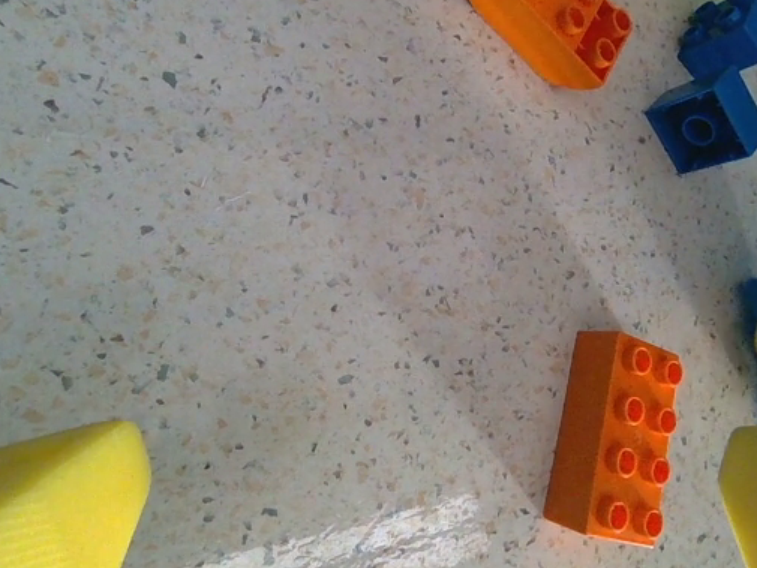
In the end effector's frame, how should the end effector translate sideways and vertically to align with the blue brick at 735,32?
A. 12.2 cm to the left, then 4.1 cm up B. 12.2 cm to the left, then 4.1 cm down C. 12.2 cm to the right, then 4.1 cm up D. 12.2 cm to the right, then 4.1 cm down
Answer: C
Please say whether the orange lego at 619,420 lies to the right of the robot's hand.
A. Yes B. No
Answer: A
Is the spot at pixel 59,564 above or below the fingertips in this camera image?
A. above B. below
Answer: B
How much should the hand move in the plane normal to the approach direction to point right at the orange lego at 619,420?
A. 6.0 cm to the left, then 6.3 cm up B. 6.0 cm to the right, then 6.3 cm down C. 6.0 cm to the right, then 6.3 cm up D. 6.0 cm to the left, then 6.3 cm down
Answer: B
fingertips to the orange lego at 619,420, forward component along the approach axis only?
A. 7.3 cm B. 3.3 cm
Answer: A
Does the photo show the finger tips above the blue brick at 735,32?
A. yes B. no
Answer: B
